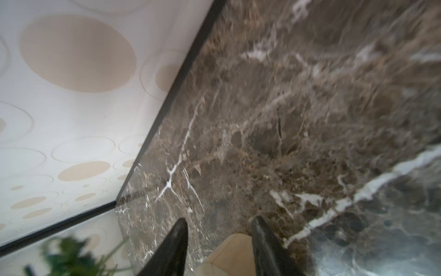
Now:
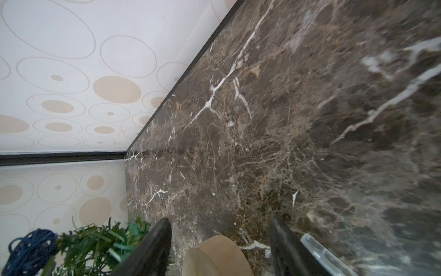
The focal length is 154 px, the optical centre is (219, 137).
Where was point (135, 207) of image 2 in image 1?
[134, 259]
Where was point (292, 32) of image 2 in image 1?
[217, 144]
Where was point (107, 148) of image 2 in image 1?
[95, 204]
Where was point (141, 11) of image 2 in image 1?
[80, 121]
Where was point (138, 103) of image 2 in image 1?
[110, 170]
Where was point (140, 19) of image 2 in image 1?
[82, 125]
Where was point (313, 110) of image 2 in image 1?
[246, 221]
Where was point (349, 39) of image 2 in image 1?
[257, 168]
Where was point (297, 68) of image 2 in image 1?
[227, 178]
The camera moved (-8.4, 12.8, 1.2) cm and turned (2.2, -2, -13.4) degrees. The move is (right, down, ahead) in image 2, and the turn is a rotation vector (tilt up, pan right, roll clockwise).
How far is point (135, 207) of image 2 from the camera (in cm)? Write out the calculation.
Same point in image 1: (134, 259)
Lens distortion: small, but non-square pixels can throw off triangulation
Depth ~ 56.7 cm
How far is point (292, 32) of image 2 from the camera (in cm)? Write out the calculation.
Same point in image 1: (217, 144)
Lens distortion: small, but non-square pixels can throw off triangulation
Depth ~ 17.9 cm
